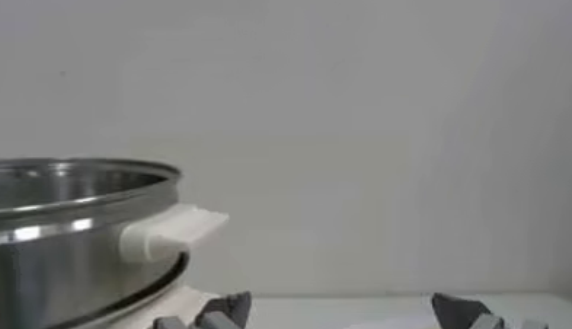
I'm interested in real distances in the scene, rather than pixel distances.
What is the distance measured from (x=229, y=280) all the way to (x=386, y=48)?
0.398 meters

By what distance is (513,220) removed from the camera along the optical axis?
65.8cm

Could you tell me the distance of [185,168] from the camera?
688 millimetres

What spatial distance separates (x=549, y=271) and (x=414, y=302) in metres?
0.206

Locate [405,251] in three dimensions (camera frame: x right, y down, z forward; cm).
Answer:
(17.4, 12.6, 67.7)

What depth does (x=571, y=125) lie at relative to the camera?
63.5 centimetres

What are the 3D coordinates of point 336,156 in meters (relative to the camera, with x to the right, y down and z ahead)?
(0.073, -0.011, 0.668)

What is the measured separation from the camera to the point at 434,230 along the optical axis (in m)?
0.669

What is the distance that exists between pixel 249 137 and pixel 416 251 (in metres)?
0.290

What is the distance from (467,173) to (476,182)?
0.059ft

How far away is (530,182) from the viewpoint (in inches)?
25.52

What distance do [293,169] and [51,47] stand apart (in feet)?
1.218

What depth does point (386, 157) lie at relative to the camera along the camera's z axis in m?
0.662

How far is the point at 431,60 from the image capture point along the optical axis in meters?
0.640

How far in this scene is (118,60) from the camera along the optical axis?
67.9cm

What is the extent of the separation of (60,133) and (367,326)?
0.502 metres

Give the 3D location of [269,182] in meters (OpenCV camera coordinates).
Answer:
(-0.021, 0.026, 0.680)

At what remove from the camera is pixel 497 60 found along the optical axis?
24.89 inches
